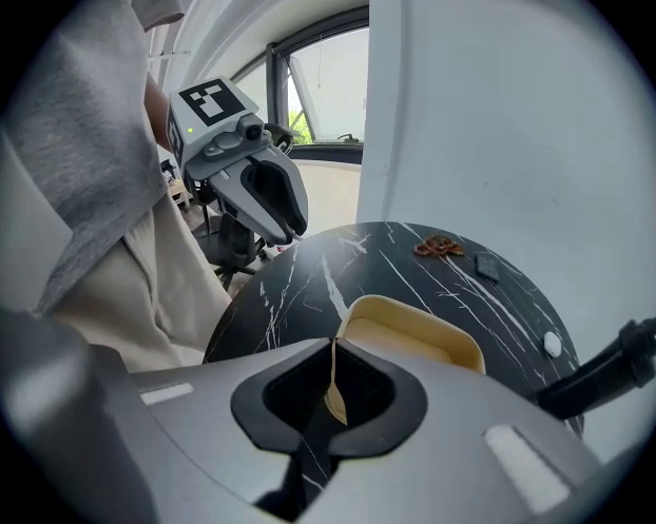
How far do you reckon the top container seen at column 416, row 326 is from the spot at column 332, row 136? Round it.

Approximately 146cm

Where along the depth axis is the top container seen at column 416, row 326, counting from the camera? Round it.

Approximately 15cm

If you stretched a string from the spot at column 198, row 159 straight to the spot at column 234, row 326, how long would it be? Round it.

Approximately 23cm

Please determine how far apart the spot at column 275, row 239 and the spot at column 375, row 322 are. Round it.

Approximately 14cm

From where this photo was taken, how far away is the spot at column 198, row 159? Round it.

Approximately 11cm

